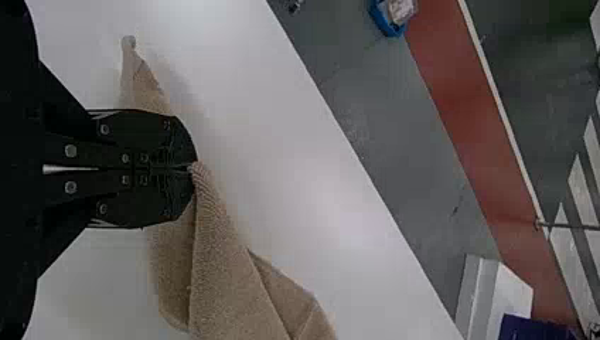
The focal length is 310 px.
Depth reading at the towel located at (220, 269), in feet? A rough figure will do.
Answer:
Close to 1 ft.
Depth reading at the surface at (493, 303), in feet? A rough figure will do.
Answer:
Close to 6 ft.
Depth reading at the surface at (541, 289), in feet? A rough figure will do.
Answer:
Close to 9 ft.
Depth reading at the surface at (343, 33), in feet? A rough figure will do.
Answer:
Close to 5 ft.
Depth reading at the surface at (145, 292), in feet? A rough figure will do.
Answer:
Close to 1 ft.
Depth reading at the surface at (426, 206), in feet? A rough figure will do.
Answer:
Close to 6 ft.
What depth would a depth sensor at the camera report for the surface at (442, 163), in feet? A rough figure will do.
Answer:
The surface at (442, 163) sits about 7 ft away.
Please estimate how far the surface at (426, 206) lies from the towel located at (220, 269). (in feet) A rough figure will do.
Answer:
6 ft or so.
